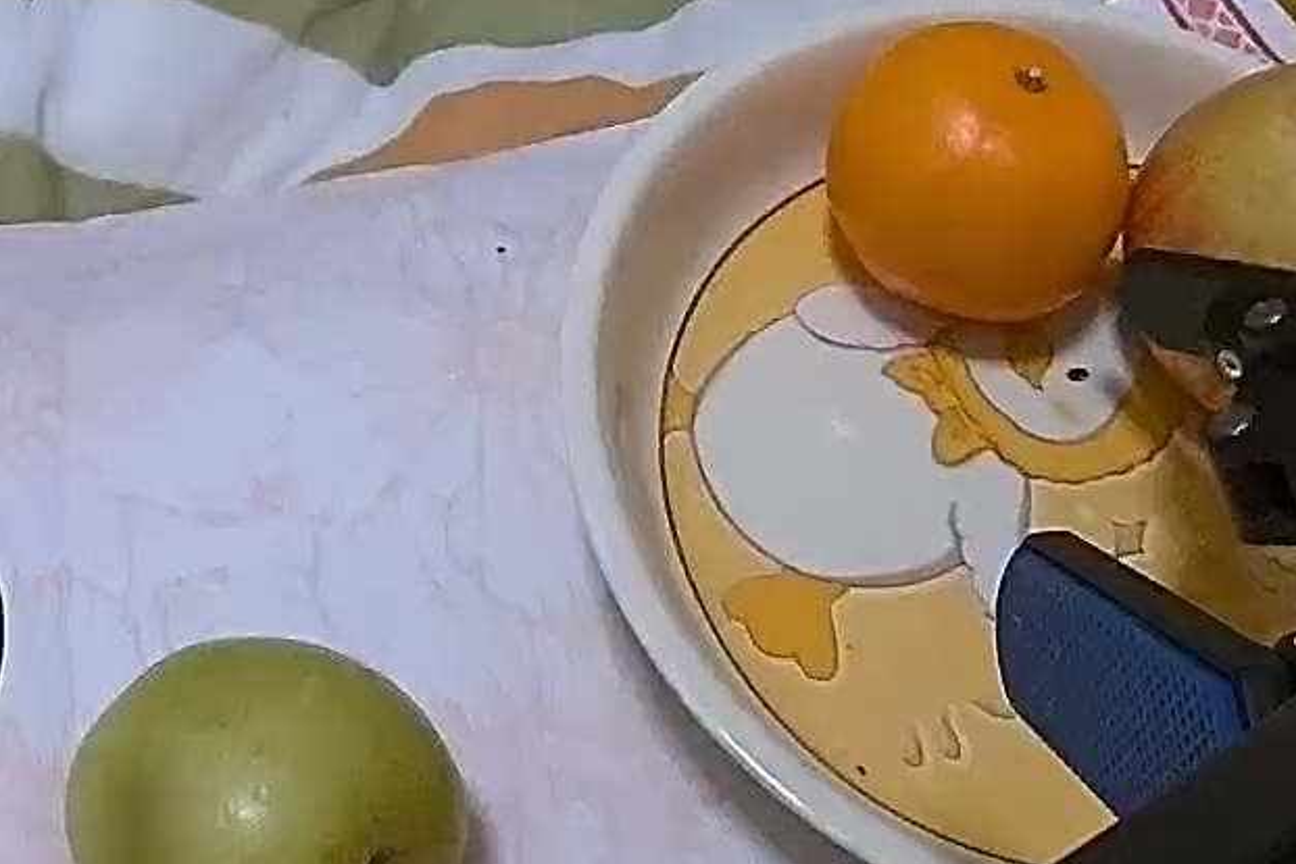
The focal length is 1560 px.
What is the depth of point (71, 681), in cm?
24.5
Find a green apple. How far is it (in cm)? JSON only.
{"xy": [261, 802], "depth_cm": 18.9}
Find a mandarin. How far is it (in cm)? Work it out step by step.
Pixel: (978, 171)
Endpoints: (929, 309), (1027, 32)
Apparent size = sqrt((1027 - 929)**2 + (309 - 32)**2) = 294 px
Actual size ~ 5.5 cm
Distance from the camera = focal length * actual size / apparent size = 1560 * 5.5 / 294 = 29.2 cm
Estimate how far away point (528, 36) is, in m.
0.625
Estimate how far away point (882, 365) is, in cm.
28.9
